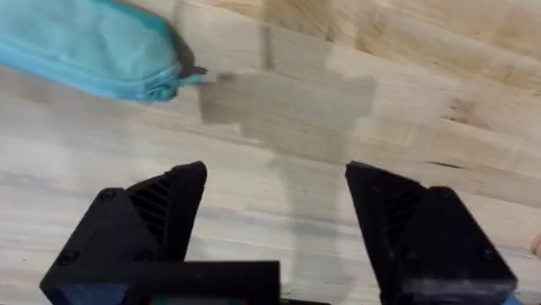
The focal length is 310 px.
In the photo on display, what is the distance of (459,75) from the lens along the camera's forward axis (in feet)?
1.151

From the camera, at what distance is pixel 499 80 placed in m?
0.359

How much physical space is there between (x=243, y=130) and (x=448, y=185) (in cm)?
28.9

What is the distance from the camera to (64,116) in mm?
323

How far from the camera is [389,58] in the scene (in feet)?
1.092

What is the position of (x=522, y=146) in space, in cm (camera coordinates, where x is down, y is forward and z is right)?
(-0.1, 40.6, 32.7)

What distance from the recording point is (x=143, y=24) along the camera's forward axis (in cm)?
26.5

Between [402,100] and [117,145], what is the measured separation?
32.7 centimetres

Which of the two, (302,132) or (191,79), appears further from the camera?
(302,132)

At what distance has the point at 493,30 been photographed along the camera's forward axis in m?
0.331

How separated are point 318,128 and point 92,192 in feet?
0.912

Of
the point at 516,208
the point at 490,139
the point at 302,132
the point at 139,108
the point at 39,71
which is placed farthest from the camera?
the point at 516,208

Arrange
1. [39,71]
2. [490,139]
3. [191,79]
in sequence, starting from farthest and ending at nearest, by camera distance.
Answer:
[490,139] → [191,79] → [39,71]

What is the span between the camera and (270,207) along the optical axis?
40.5 cm

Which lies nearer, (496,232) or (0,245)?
(0,245)

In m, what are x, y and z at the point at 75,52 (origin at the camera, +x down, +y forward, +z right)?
(-0.067, 0.218, -0.140)

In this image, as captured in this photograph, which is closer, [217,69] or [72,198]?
[217,69]

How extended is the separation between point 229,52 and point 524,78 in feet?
1.120

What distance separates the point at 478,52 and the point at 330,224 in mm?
272

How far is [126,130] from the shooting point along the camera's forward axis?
337mm

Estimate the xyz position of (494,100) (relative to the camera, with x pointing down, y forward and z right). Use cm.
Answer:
(-5.7, 37.0, 26.3)

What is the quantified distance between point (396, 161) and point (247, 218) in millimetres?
207

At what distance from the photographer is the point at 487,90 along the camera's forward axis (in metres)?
0.362
